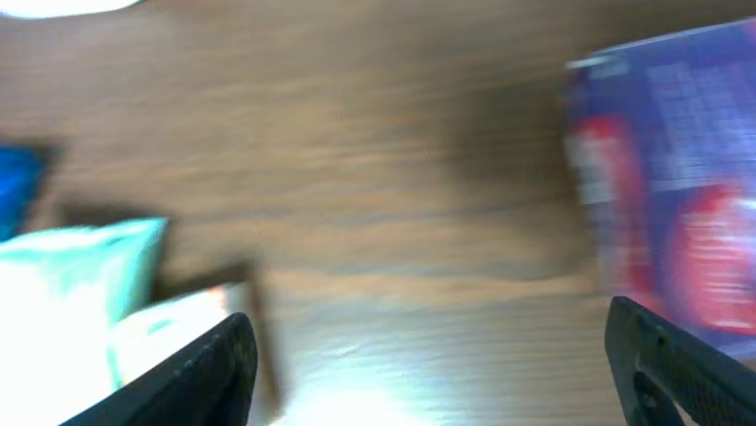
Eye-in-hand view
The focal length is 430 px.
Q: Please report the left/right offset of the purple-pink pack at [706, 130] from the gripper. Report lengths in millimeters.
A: Lining my fingers up with the purple-pink pack at [706, 130] takes a sideways move of 106 mm right.
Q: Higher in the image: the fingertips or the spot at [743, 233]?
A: In the image, the spot at [743, 233] appears higher than the fingertips.
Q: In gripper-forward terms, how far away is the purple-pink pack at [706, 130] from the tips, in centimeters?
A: The forward distance from the fingertips along the gripper's axis to the purple-pink pack at [706, 130] is 8.0 cm.
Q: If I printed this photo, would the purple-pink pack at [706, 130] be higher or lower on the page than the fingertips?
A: In the photo, the purple-pink pack at [706, 130] appears higher than the fingertips.
